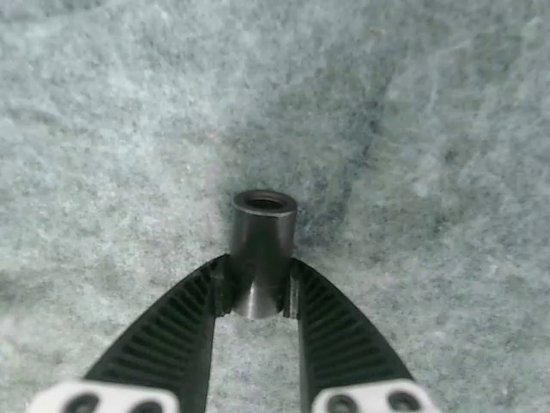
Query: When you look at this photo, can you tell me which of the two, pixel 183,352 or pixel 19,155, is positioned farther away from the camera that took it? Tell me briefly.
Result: Looks like pixel 19,155.
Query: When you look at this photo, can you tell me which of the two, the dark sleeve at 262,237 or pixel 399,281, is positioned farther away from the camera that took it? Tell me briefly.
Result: Looks like pixel 399,281.
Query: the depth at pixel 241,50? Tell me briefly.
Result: About 10.6 cm.
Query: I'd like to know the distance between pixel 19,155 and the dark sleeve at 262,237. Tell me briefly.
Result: Roughly 8.0 cm in a straight line.
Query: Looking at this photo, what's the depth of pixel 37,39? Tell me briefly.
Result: 10.7 cm, roughly.
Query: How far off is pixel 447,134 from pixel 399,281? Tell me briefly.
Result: Somewhere around 4.9 cm.
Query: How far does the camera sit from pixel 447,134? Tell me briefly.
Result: Around 11.0 cm.
